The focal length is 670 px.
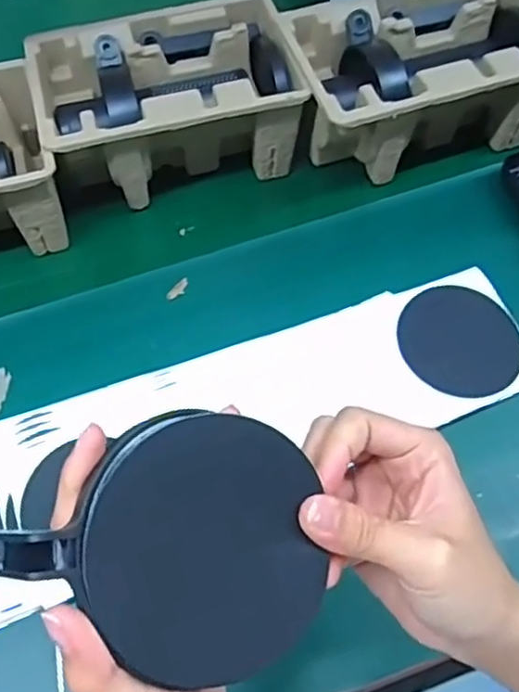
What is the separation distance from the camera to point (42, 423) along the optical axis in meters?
0.507

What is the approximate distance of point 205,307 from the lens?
1.865 feet

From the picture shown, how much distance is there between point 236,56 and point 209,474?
0.457m

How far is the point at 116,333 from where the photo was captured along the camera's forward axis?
56.1 cm

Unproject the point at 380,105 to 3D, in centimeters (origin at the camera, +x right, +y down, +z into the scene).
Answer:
(9.4, -18.8, 52.0)

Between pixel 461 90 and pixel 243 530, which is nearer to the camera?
pixel 243 530

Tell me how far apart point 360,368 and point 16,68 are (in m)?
0.392

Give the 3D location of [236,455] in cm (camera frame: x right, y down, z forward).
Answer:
(-0.9, 4.2, 26.0)

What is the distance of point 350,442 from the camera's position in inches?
11.11

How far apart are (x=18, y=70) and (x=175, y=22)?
0.484 ft

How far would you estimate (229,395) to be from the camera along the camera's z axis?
1.692ft

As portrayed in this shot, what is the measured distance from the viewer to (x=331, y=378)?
51.7 cm

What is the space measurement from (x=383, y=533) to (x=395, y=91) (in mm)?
410

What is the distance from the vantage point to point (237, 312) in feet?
1.865

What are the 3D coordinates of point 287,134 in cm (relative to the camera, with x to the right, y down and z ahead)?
(2.5, -18.7, 58.6)

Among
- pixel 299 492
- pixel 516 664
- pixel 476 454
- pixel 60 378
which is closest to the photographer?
pixel 299 492

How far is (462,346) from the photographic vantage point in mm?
522

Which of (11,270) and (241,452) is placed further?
(11,270)

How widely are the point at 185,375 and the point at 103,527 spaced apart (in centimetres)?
28.8

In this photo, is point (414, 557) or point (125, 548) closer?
point (125, 548)

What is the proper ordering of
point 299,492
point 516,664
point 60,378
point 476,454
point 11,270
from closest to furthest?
point 299,492, point 516,664, point 476,454, point 60,378, point 11,270

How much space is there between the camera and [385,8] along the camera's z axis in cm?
59.9

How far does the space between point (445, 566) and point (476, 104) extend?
0.481 meters
